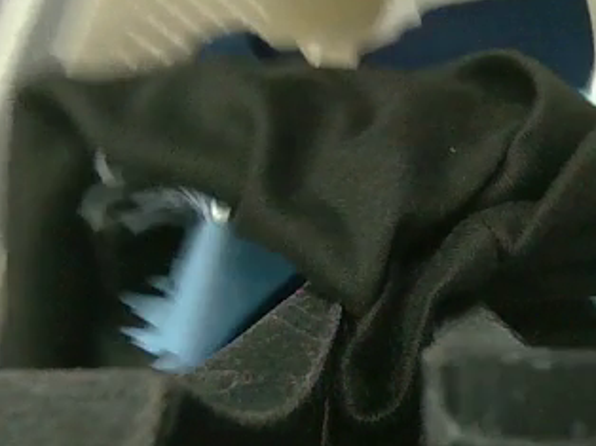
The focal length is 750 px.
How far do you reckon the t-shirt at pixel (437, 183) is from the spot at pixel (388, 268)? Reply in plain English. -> I get 1.7 cm.
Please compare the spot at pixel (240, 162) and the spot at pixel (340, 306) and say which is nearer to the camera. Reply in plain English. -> The spot at pixel (340, 306) is closer to the camera.
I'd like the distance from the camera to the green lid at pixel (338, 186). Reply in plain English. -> I don't see any green lid in this image.
